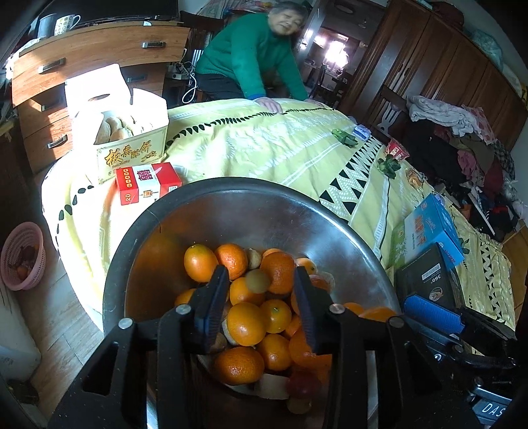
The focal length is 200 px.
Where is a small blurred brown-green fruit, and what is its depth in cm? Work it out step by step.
Position in the image: (258, 280)
Opposite edges: (245, 281), (270, 281)
Apparent size = 270 - 245 = 25 px
Actual size ~ 2.0 cm
Depth = focal length * actual size / apparent size = 200 * 2.0 / 25 = 16.0 cm
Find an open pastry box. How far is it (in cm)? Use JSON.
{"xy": [132, 148], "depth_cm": 23.4}
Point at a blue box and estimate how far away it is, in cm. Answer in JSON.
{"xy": [432, 228], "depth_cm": 27.0}
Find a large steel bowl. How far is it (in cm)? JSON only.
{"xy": [264, 211], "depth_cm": 23.7}
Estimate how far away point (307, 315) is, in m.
0.079
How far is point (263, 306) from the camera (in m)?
0.166
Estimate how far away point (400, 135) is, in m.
1.458
